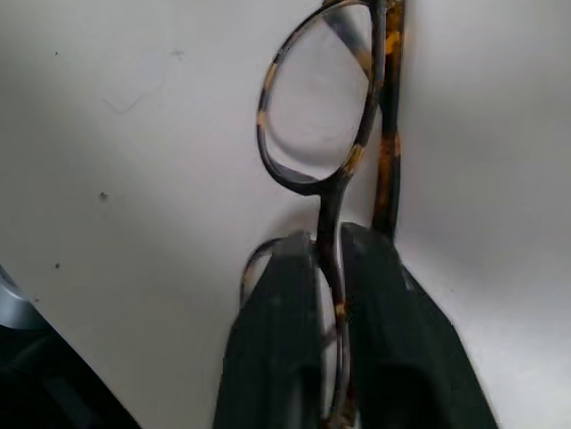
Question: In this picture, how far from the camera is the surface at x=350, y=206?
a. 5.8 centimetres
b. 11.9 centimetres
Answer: b.

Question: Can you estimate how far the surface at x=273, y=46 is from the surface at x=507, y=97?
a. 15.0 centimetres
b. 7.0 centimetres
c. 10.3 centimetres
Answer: b.

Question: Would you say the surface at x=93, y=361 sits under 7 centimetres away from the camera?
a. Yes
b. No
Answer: b.

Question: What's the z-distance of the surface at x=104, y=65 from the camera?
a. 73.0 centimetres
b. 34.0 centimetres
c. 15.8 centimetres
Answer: c.

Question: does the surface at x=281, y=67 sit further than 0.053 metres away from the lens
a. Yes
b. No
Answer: a.

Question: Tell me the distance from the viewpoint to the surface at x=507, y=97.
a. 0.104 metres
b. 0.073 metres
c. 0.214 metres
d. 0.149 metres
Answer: a.

